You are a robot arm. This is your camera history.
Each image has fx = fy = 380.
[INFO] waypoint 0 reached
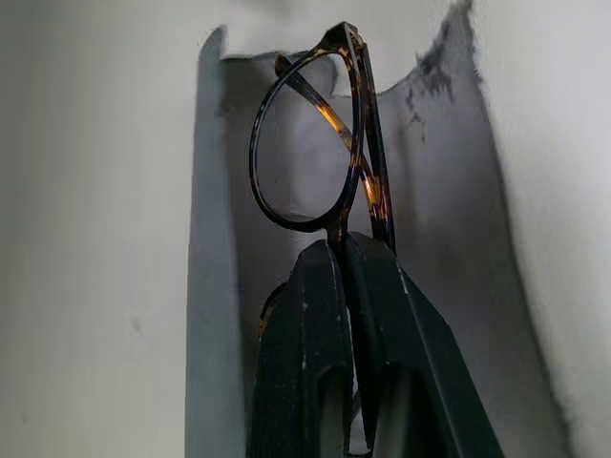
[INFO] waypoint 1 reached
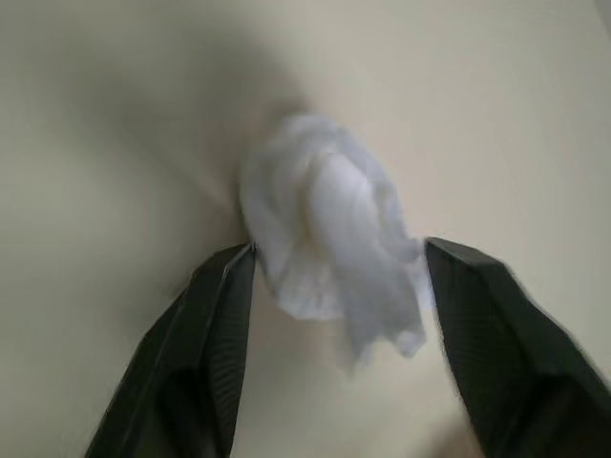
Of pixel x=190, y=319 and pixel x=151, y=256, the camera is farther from pixel x=151, y=256.
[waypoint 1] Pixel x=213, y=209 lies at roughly 98 millimetres from the camera.
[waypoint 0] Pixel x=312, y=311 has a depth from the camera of 66 millimetres.
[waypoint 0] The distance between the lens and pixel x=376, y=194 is 106 millimetres.
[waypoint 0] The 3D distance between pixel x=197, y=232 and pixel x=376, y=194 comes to 67 millimetres.
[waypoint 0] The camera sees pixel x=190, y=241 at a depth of 135 millimetres.
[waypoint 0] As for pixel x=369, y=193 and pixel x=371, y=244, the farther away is pixel x=369, y=193.
